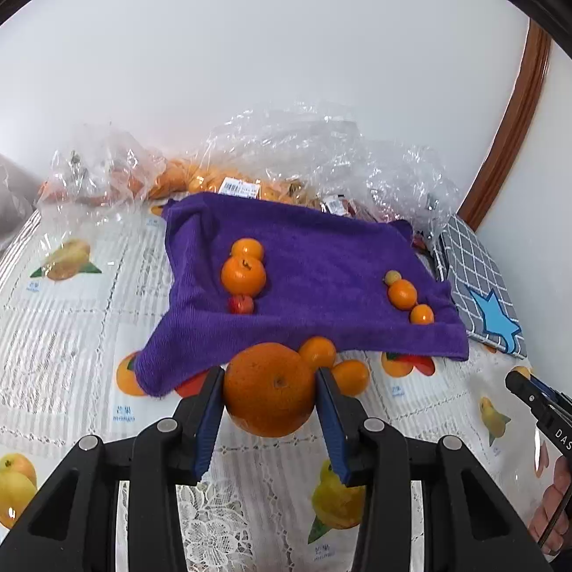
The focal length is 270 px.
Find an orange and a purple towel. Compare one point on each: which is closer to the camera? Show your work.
Orange: at (269, 384), depth ~ 10.2 cm
Purple towel: at (326, 265), depth ~ 33.9 cm
Compare the depths: 10.2 < 33.9
Closer to the camera: orange
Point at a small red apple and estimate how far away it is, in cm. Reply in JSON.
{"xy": [240, 302], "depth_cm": 23.5}
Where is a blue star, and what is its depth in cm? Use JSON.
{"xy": [497, 322], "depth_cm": 35.4}
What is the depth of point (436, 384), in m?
0.258
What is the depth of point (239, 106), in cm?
37.1
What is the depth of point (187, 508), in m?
0.132
